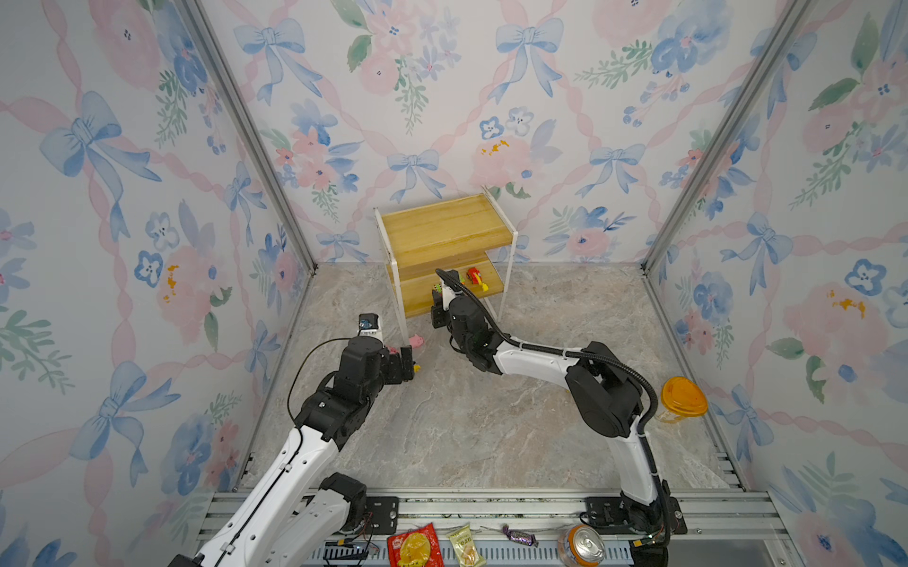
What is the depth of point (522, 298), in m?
1.148
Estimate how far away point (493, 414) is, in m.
0.905
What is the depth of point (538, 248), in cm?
123.0
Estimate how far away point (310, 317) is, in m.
1.094
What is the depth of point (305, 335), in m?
1.057
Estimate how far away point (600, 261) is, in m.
1.271
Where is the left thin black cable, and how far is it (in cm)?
(321, 344), 61.5 cm
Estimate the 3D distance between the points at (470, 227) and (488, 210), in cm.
9.5
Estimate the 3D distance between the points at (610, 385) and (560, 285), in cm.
64.7
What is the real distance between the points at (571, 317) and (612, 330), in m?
0.124
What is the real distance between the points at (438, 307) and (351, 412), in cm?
33.5
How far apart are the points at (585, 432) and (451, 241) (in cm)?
57.5
